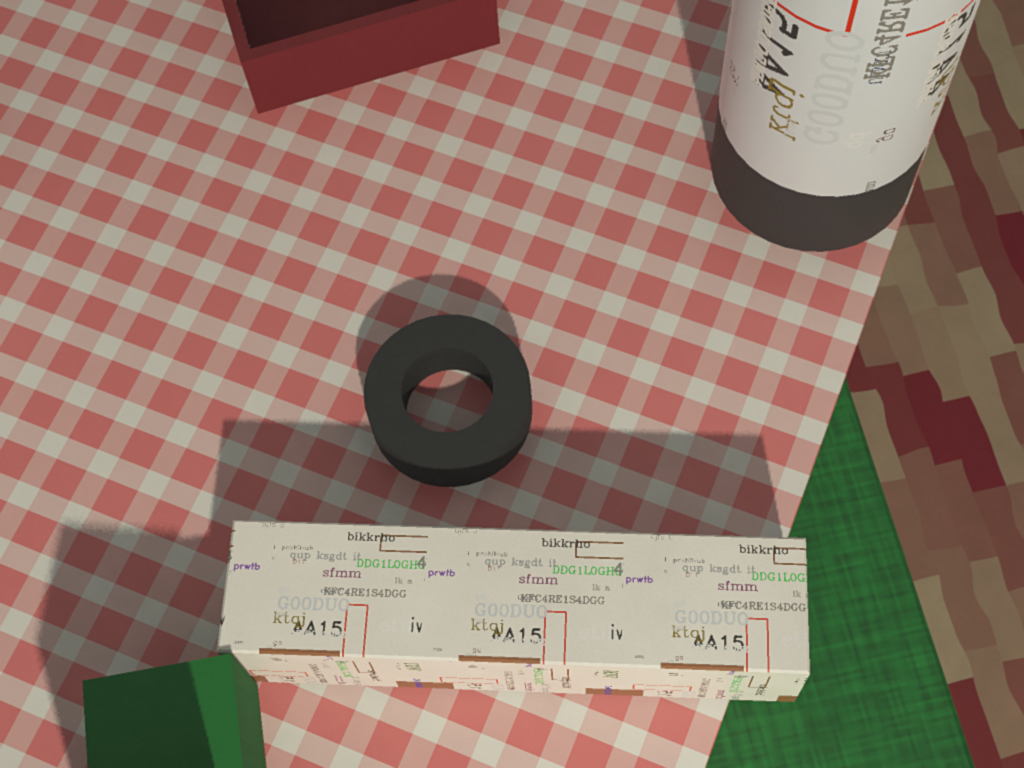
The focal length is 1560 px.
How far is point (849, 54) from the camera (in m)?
0.465
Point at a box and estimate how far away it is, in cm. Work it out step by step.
Pixel: (518, 609)
Endpoints: (223, 598), (807, 620)
Apparent size = √((807 - 223)² + (620 - 598)²) = 584 px
True size ≈ 18.2 cm
Depth = focal length · true size / apparent size = 1560 · 18.2 / 584 = 48.6 cm
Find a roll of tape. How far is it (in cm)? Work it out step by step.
Pixel: (430, 357)
Endpoints: (423, 318), (477, 481)
Apparent size = √((477 - 423)² + (481 - 318)²) = 172 px
True size ≈ 6.1 cm
Depth = focal length · true size / apparent size = 1560 · 6.1 / 172 = 55.3 cm
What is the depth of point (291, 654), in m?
0.482
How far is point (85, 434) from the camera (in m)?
0.558
